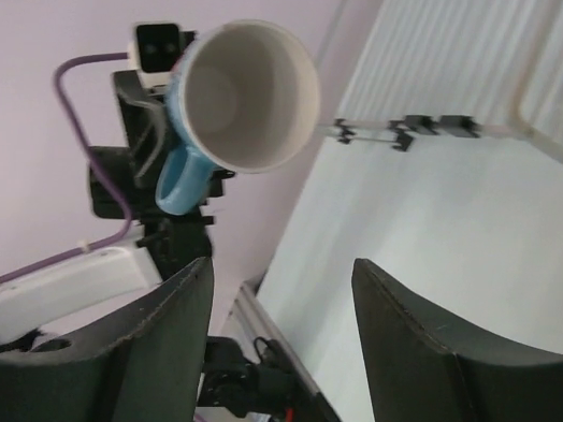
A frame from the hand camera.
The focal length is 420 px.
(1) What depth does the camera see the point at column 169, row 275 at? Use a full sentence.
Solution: The camera sees the point at column 169, row 275 at a depth of 44.2 cm.
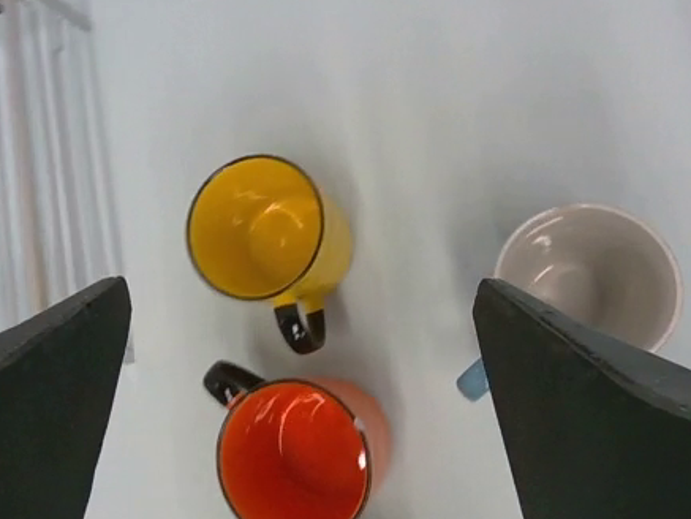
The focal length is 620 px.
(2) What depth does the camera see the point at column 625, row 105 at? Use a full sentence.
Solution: The camera sees the point at column 625, row 105 at a depth of 39.7 cm.
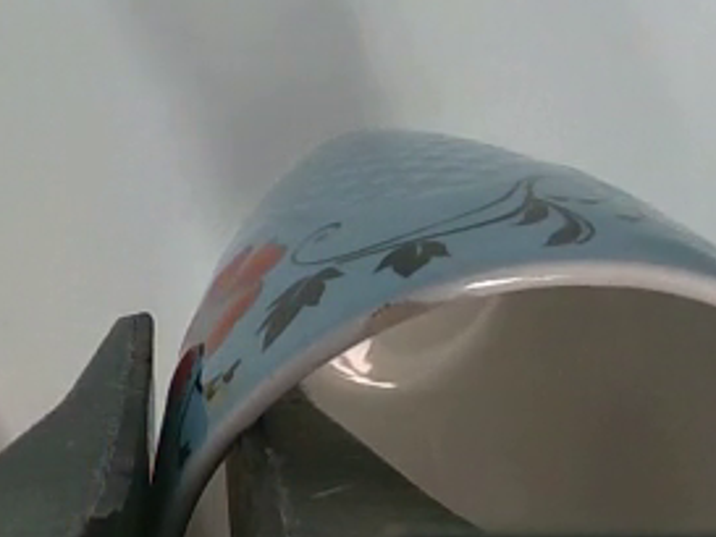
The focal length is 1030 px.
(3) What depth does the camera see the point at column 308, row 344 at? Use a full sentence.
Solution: The camera sees the point at column 308, row 344 at a depth of 10.3 cm.
